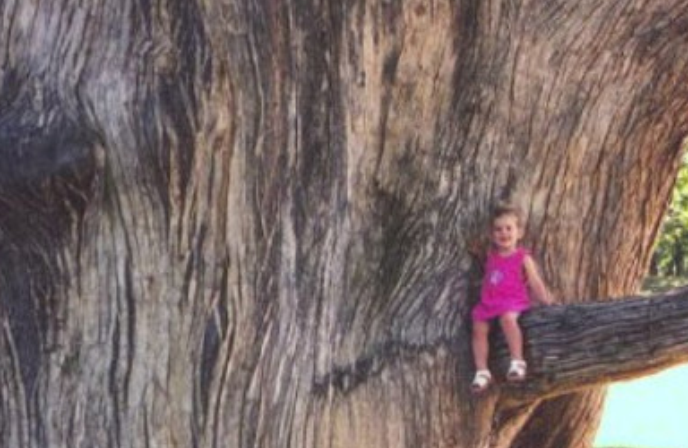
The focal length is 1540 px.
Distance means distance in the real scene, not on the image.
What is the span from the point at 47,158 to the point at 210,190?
0.66 m

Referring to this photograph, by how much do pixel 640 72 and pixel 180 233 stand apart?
210cm

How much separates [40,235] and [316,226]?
1131 mm

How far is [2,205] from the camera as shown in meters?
6.35

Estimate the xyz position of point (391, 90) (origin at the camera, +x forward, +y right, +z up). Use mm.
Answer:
(6542, 202, 565)

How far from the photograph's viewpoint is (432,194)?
6621mm

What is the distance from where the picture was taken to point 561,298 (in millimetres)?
6893

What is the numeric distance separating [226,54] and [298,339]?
1207 mm

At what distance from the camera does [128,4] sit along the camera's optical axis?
6.47 m

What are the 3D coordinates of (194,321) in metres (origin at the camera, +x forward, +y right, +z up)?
(6.36, -0.61, -0.40)

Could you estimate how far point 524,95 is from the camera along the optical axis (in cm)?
665

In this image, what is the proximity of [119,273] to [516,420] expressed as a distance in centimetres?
186

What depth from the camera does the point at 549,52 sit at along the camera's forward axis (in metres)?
6.63

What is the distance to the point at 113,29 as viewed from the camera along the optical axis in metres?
6.47

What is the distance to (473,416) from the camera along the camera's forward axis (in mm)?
6578

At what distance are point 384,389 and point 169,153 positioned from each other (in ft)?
4.34

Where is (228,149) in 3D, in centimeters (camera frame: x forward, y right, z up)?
(639, -47, 31)

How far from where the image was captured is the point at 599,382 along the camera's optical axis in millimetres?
6397
